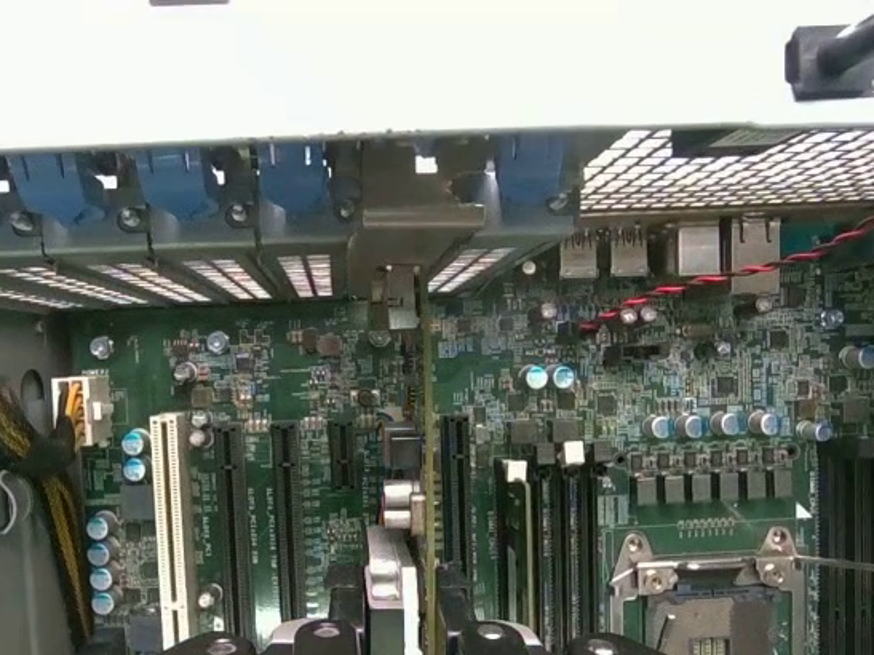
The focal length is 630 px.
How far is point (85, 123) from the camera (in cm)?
7.7
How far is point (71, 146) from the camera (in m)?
0.077
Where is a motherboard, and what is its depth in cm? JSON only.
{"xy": [627, 478], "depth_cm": 23.4}
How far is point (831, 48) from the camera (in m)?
0.079
